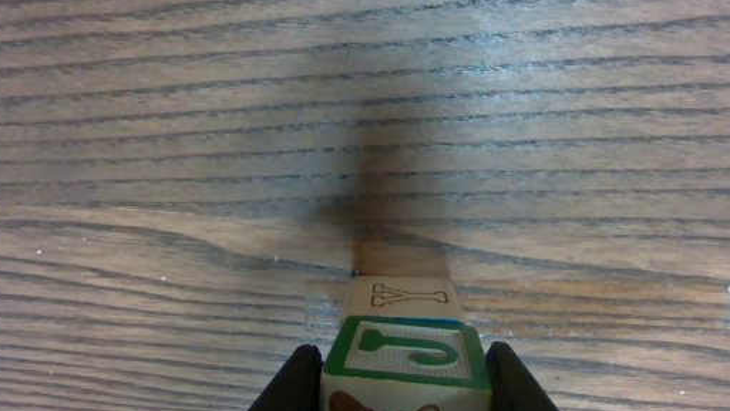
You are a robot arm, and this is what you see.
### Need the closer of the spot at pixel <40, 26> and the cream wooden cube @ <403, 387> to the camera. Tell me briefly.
The cream wooden cube @ <403, 387>, I think.

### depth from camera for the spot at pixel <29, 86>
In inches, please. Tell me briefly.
Around 5.3 inches.

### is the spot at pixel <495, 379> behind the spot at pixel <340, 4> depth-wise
no

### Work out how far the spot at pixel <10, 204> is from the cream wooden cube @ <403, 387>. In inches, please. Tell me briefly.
Close to 5.2 inches.

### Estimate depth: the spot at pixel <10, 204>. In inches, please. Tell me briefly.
Maybe 5.5 inches.

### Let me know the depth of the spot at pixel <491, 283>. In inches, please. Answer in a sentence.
It's 5.3 inches away.

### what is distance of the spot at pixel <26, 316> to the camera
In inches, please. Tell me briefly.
Somewhere near 5.7 inches.

